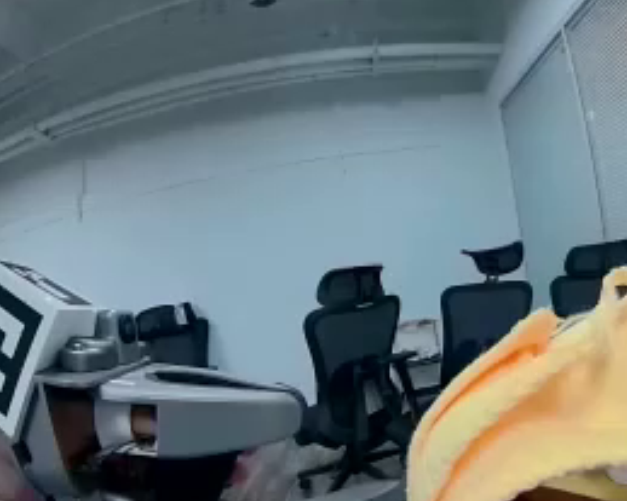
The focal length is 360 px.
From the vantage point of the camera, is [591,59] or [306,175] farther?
[306,175]

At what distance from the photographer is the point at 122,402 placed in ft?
0.53

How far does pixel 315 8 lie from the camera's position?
2972 mm

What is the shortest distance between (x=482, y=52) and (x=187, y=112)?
2710mm

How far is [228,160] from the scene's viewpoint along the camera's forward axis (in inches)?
136.03

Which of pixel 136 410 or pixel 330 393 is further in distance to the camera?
pixel 330 393

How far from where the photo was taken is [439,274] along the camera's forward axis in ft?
9.70

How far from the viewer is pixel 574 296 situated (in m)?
1.44

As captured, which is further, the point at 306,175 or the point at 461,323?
the point at 306,175

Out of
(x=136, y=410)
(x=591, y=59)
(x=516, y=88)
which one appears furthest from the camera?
(x=516, y=88)

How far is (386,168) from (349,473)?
95.23 inches

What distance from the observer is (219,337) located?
3.26 m

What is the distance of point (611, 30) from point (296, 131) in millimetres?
2590

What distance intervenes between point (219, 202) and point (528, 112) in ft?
8.77

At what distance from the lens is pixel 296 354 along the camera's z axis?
10.232ft

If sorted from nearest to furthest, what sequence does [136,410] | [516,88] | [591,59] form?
[136,410] < [591,59] < [516,88]

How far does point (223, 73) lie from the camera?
280.8 centimetres

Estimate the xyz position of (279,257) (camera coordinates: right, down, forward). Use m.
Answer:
(-0.290, 0.060, 3.247)

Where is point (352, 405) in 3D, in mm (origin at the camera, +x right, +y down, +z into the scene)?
(151, 717, 1623)

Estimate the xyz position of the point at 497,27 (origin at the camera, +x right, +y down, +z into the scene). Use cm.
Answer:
(139.6, -195.5, 262.1)

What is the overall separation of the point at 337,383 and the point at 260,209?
80.20 inches

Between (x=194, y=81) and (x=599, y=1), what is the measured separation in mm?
2730

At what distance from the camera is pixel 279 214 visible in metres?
3.30
